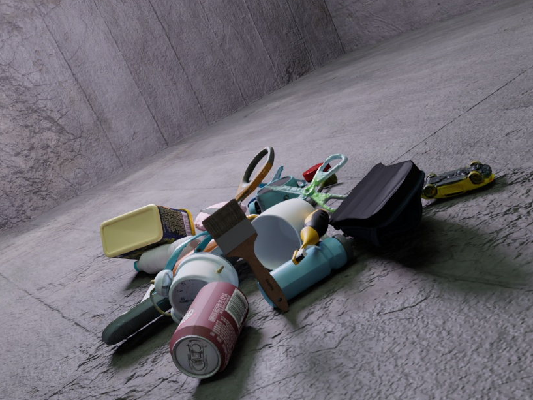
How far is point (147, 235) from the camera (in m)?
1.046
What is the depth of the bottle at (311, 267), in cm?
72.4
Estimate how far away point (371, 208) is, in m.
0.701
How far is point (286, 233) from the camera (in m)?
0.777
